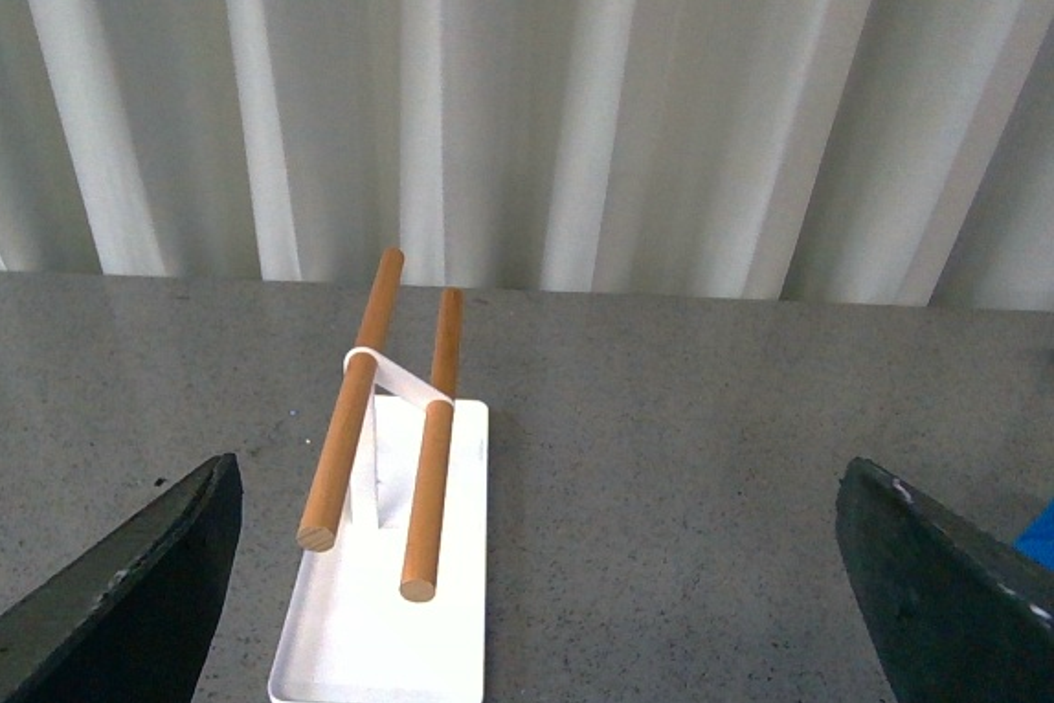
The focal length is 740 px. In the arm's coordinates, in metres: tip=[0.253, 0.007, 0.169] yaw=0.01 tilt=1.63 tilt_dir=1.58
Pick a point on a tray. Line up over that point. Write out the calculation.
Tray: pixel (384, 634)
Going straight down, the gripper lands: below the image
Gap right in the image ≈ -0.044 m
Gap up in the image ≈ 0.191 m
Image right, in the arm's axes = (cos(yaw), sin(yaw)) = (cos(0.01), sin(0.01)) = (1.000, 0.010)
Image up, in the arm's axes = (-sin(yaw), cos(yaw)) = (-0.010, 1.000)
Move = gap right · image right + gap up · image up = -0.044 · (1.000, 0.010) + 0.191 · (-0.010, 1.000) = (-0.046, 0.191) m
Goal = tip + move = (0.253, 0.007) + (-0.046, 0.191) = (0.207, 0.198) m
Distance to move = √((-0.046)² + 0.191²) = 0.196 m
Lined up before the move (within 0.02 m)? 0.196 ≥ 0.02, so no
